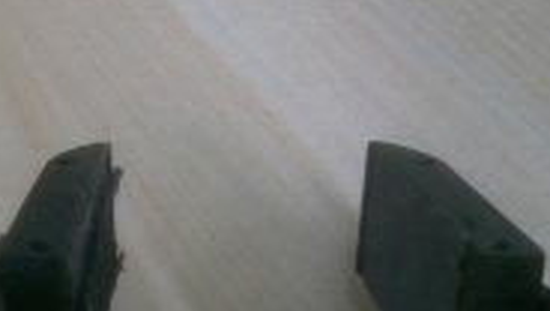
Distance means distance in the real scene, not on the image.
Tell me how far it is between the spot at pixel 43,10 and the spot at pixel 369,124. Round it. 8 cm
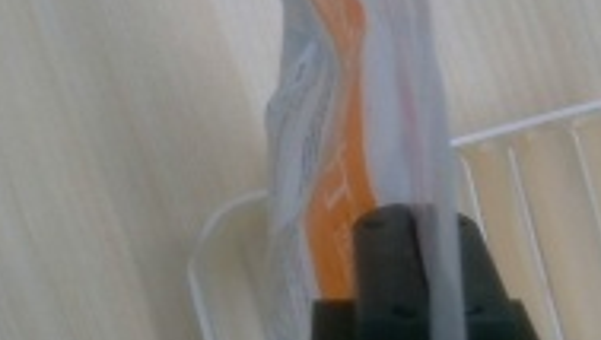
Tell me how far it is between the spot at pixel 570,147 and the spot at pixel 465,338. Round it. 24 cm
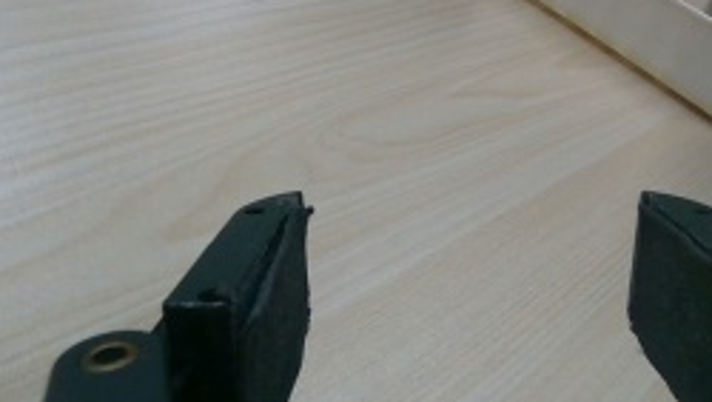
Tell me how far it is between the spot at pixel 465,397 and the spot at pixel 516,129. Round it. 15 cm
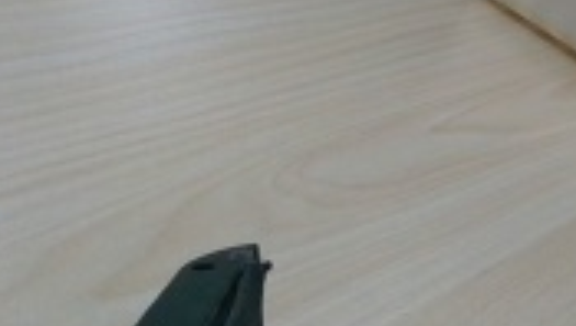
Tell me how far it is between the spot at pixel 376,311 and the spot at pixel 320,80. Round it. 14 cm
